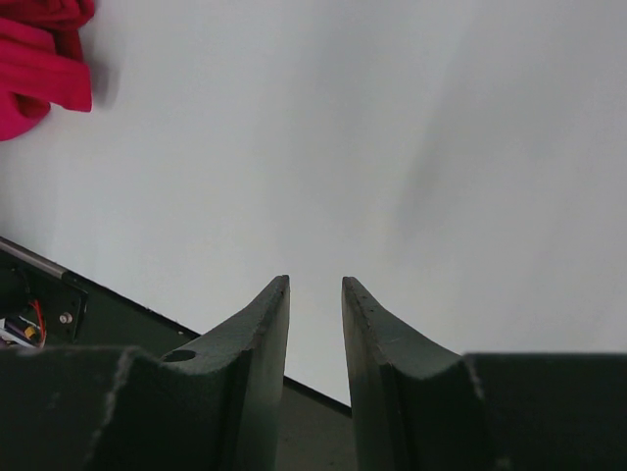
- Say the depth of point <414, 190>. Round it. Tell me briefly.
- Estimated at 35 centimeters.
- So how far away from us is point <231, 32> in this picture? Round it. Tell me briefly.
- Roughly 37 centimeters.
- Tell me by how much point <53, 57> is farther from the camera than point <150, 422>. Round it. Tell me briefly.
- 34 centimeters farther.
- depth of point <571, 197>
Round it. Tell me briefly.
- Depth: 32 centimeters.
